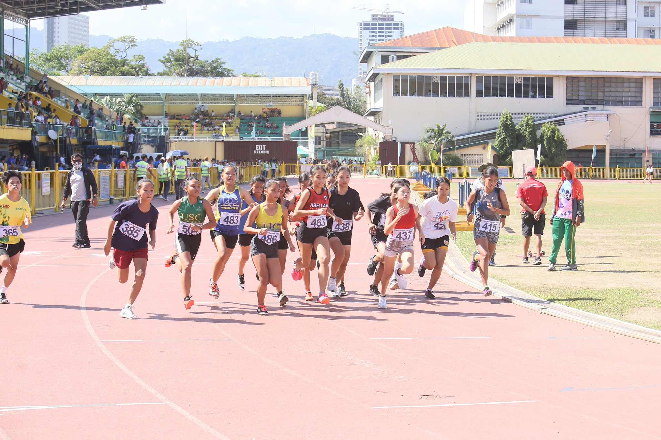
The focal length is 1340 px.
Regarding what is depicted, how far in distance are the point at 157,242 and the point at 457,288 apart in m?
12.6

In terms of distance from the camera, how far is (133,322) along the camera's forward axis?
16.4 meters

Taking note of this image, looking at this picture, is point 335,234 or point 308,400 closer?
point 308,400

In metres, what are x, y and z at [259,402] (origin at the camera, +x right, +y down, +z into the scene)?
(-0.58, 1.50, 10.99)

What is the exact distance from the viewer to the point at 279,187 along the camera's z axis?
1772cm

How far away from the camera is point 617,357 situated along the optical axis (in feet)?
44.5

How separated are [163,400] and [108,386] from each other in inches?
35.3

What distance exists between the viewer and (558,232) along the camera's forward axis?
80.6 feet

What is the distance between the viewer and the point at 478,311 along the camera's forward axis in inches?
713

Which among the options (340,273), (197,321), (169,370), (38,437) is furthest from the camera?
(340,273)

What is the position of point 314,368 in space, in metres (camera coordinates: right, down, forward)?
(-0.15, 1.43, 12.88)

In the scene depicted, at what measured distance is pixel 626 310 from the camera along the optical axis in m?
17.6

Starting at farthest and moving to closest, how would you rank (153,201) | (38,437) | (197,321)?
(153,201) → (197,321) → (38,437)

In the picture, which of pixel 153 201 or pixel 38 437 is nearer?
pixel 38 437

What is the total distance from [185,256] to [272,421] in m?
7.70

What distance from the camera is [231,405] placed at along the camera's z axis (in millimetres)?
10828

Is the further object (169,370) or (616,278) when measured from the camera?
(616,278)

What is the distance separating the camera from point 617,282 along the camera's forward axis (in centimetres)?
2166

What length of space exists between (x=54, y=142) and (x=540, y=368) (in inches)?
2251

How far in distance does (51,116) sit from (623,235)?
143 feet

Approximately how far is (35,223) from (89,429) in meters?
30.5

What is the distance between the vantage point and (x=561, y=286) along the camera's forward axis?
2123cm

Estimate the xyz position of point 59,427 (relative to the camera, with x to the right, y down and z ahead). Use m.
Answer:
(-2.00, 1.53, 9.87)
